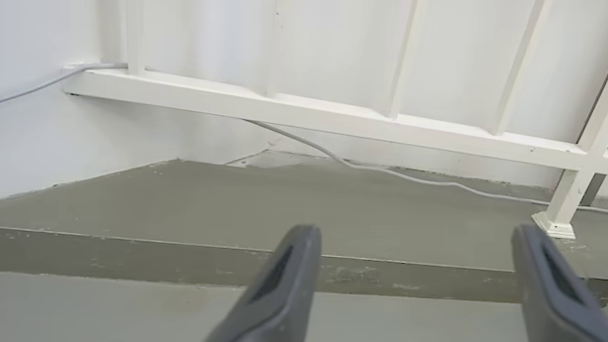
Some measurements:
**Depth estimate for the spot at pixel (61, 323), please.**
Close to 691 mm.

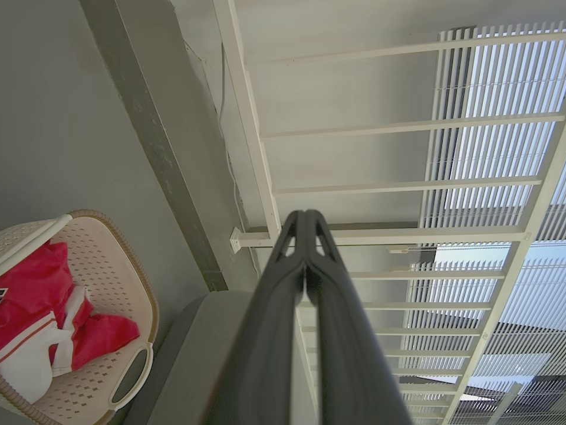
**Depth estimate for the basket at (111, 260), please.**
Close to 499 mm.

